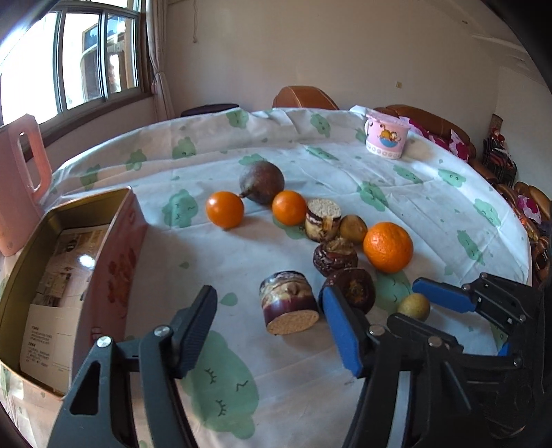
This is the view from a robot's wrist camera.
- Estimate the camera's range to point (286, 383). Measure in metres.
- around 0.101 metres
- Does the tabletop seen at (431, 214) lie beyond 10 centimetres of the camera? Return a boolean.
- true
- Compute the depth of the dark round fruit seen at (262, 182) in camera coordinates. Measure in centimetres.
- around 20.5 centimetres
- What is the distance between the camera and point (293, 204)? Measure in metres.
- around 0.189 metres
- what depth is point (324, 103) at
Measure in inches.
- around 44.9 inches
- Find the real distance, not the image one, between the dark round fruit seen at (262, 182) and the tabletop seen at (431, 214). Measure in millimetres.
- around 237 millimetres
